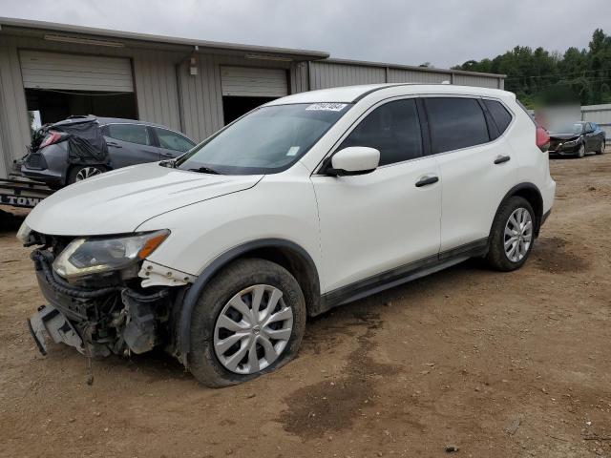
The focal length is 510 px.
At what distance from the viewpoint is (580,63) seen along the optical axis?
26984mm

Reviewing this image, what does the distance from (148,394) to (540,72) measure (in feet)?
70.1

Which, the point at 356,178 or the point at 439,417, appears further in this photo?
the point at 356,178

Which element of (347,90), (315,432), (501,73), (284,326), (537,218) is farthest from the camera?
(501,73)

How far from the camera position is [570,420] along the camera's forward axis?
261cm

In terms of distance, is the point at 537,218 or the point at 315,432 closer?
the point at 315,432

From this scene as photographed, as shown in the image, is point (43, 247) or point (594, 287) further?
point (594, 287)

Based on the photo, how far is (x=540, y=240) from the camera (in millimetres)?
6320

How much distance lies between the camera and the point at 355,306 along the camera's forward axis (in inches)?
167

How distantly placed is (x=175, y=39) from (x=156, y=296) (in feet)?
37.6

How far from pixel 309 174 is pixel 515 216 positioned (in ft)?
8.37

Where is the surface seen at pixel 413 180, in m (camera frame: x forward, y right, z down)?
(3.84, 0.82, -0.36)

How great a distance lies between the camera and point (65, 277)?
266cm

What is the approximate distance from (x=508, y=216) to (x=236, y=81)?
11962mm

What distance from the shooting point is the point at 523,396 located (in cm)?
283

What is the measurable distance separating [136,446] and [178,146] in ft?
27.6

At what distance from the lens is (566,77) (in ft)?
55.1

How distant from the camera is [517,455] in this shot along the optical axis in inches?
92.2

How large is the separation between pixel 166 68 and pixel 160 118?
1353 mm

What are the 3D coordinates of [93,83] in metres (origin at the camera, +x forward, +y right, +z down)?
(12.49, -5.21, -3.57)

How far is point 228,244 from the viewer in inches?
112

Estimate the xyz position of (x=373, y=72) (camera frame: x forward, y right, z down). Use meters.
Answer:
(18.31, 2.45, -5.64)

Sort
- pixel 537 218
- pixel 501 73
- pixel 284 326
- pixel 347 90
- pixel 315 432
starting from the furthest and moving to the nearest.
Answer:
pixel 501 73, pixel 537 218, pixel 347 90, pixel 284 326, pixel 315 432
